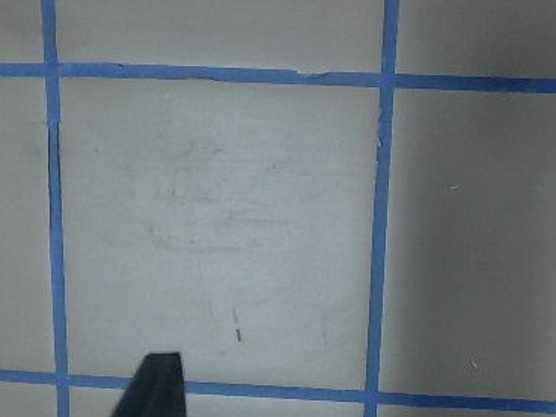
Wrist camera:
Q1. Estimate how far from the lens the point at <9, 130> is.
A1. 52.8 cm

Q2. Looking at this photo, what's the depth of the point at <318, 396>?
A2. 53.7 cm

Q3. Work out whether the point at <452, 45> or the point at <177, 337> is the more distant one.
A3. the point at <177, 337>

Q4. From where this photo was taken, how far away is the point at <17, 262>?
A4. 55.0 cm

Q5. What's the spatial distance between the point at <9, 130> and the point at <177, 337>?
A5. 19.5 cm

Q6. How far does the camera sit from the point at <134, 136>?
A6. 51.6 cm

Q7. distance from camera to the point at <161, 206>?
A7. 52.4 cm

